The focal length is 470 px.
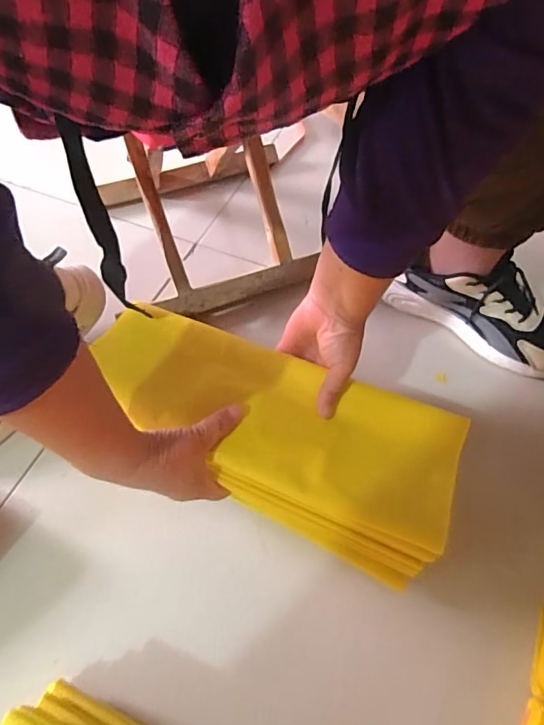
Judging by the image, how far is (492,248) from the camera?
485 mm

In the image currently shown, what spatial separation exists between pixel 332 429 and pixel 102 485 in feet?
0.82

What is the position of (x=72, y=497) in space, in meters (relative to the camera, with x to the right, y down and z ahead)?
(-0.209, 0.141, 0.493)

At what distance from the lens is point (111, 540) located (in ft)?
1.54

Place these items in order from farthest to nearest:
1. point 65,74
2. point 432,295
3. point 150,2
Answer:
point 432,295 > point 65,74 > point 150,2

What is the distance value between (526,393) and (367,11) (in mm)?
478

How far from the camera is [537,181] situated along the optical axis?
40.4cm

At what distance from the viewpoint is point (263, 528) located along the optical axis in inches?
18.52

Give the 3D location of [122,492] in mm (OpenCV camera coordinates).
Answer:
(-156, 136, 490)

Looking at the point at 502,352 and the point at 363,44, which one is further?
the point at 502,352

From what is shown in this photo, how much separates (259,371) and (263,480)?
111mm

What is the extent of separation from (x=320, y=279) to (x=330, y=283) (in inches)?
0.61

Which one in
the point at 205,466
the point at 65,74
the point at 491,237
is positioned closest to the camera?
the point at 65,74

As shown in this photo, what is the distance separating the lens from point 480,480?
54.3 cm

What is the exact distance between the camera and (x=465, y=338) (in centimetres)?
57.6

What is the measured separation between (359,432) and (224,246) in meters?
0.49

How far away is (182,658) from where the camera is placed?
1.358 feet

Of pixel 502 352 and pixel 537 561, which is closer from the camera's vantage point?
pixel 537 561

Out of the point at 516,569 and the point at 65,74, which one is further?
the point at 516,569

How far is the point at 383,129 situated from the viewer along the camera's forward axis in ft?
0.97

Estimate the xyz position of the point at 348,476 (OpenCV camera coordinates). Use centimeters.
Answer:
(6.6, 9.8, 40.6)

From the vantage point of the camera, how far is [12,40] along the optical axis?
0.532 ft

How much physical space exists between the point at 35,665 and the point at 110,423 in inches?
10.35
